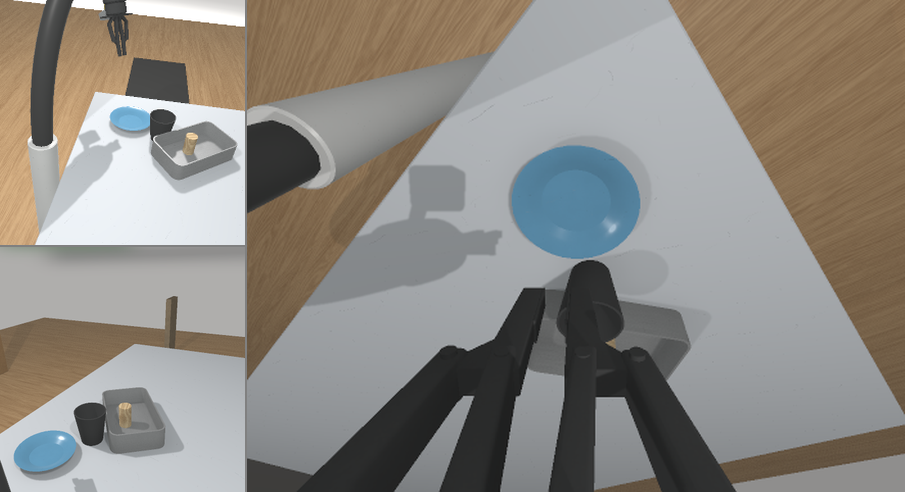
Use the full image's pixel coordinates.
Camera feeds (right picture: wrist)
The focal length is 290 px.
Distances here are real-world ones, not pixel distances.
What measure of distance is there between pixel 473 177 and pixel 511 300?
0.21 metres

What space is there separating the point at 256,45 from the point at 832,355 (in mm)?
1908

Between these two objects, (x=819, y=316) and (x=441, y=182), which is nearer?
(x=441, y=182)

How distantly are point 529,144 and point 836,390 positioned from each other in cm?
75.5

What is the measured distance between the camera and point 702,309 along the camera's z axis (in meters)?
0.46

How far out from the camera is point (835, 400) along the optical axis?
2.004 ft

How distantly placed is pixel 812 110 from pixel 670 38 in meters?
1.20

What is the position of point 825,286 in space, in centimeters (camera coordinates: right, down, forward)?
(36.0, 5.9, 42.0)

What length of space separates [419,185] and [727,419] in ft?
2.63

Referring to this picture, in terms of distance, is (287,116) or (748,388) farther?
(748,388)

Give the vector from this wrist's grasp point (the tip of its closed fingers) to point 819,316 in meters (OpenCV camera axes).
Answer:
(0.394, 0.090, 0.329)

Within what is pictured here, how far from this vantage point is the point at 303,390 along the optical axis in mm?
682

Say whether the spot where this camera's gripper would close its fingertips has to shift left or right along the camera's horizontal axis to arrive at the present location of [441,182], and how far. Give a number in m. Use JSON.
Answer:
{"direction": "left", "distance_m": 0.151}

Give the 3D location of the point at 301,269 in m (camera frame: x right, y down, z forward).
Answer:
(-1.606, 0.139, 1.697)

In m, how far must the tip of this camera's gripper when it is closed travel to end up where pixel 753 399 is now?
0.70

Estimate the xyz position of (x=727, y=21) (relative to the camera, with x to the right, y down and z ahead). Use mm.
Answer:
(489, -730, 938)

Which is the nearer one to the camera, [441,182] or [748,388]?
[441,182]

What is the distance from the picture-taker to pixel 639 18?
246 millimetres

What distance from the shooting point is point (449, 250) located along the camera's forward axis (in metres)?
0.41

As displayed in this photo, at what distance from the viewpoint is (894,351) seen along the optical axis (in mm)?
1931

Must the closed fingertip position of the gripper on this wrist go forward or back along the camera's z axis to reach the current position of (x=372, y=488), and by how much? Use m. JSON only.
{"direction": "back", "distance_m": 0.078}

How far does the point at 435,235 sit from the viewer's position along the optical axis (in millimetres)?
393

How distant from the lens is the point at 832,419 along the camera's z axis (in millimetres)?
662

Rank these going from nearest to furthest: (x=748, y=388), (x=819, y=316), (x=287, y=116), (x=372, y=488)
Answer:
(x=372, y=488) → (x=287, y=116) → (x=819, y=316) → (x=748, y=388)

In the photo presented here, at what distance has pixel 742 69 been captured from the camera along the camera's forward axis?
101.6 centimetres

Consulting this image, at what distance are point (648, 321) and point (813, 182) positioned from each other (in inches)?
50.91

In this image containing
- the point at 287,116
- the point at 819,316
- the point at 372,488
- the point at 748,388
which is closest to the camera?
the point at 372,488
